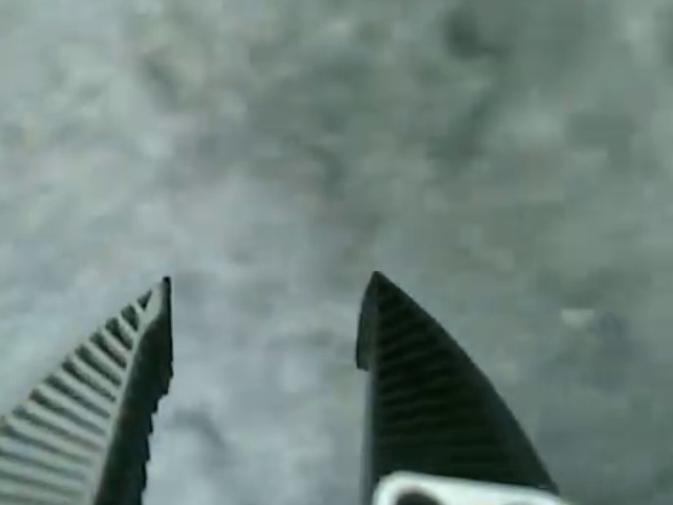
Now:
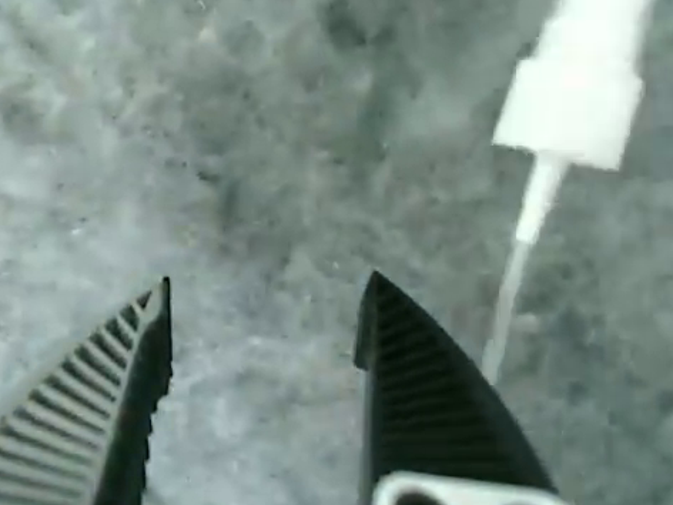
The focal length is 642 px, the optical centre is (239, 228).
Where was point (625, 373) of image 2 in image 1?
[653, 369]
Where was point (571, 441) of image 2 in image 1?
[597, 427]
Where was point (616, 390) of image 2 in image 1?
[643, 384]
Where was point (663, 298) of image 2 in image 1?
out of view
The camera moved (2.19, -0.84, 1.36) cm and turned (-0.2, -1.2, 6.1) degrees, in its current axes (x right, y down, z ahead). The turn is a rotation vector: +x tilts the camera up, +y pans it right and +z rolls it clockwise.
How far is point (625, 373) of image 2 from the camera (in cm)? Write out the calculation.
Match in image 1: (653, 369)
Lens distortion: small
Without the rotation = (653, 369) rotated by (0.2, 1.2, -6.1) degrees = (685, 323)
Shift in x = 685 − 625 = 60 px
Pixels from centre = 685 − 239 = 446 px
Depth = (focal length × move right − pixels from centre × move ahead) ÷ shift = (642 × 2.19 − 446 × 1.36) ÷ 60 = (1405.98 − 606.56) ÷ 60 = 799.42 ÷ 60 = 13.3 cm
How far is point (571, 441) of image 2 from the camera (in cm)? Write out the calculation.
Match in image 1: (597, 427)
Lens distortion: small
Without the rotation = (597, 427) rotated by (0.2, 1.2, -6.1) degrees = (634, 387)
Shift in x = 634 − 571 = 63 px
Pixels from centre = 634 − 239 = 395 px
Depth = (focal length × move right − pixels from centre × move ahead) ÷ shift = (642 × 2.19 − 395 × 1.36) ÷ 63 = (1405.98 − 537.2) ÷ 63 = 868.78 ÷ 63 = 13.8 cm
